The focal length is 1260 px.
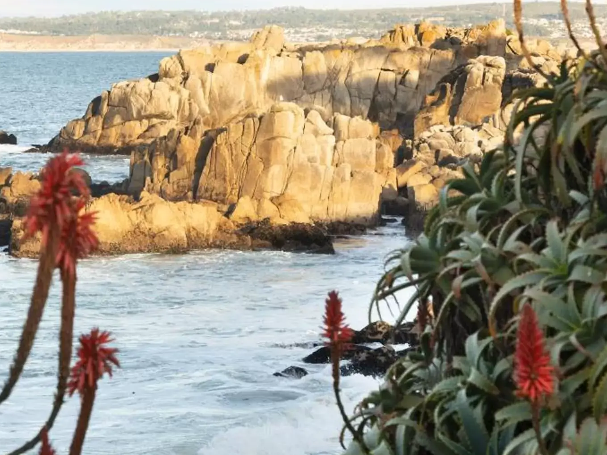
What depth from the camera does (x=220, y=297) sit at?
32.1 m

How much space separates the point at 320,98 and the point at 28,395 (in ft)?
147

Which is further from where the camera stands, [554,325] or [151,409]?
[151,409]

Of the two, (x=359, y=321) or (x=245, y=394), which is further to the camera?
(x=359, y=321)

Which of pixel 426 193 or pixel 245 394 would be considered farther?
pixel 426 193

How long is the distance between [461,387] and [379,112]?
62315 millimetres

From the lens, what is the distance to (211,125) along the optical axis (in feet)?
165

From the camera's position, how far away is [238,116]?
4518 centimetres

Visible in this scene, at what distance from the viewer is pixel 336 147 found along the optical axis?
43.2 meters

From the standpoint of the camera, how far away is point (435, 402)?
458 centimetres

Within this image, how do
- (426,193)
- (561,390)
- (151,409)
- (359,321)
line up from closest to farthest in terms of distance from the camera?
(561,390) → (151,409) → (359,321) → (426,193)

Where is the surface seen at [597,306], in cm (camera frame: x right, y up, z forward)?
(89, -24, 394)

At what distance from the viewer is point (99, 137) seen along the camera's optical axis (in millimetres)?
67962

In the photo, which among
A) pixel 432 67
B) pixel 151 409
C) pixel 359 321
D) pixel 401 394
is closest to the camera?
pixel 401 394

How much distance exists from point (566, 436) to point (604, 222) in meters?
0.89

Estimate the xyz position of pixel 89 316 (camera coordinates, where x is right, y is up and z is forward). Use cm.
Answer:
(-524, -220, 3070)

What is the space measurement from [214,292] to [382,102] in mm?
34936

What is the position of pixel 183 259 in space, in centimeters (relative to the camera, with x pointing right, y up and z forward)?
(-353, -95, 3706)

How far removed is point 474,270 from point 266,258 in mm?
32933

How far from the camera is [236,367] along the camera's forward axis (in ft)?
82.1

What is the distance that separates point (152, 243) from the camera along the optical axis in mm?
37479

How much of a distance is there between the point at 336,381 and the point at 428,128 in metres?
51.9

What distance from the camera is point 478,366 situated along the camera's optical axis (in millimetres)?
4345
